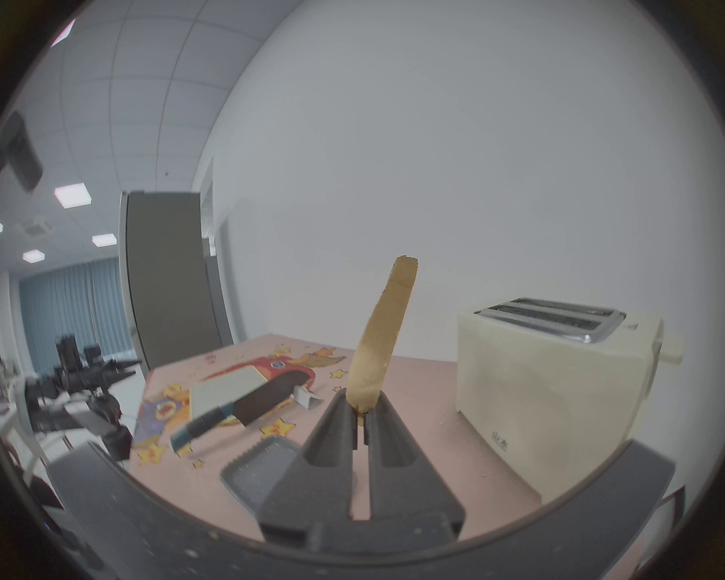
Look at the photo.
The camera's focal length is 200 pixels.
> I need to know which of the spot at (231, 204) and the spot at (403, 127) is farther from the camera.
the spot at (231, 204)
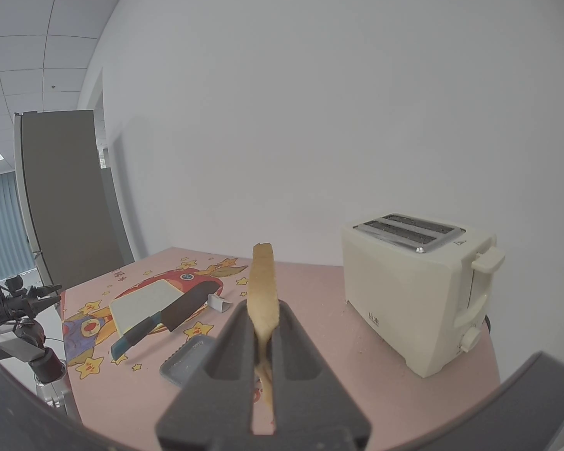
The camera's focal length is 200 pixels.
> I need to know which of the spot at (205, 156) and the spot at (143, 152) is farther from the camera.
the spot at (143, 152)
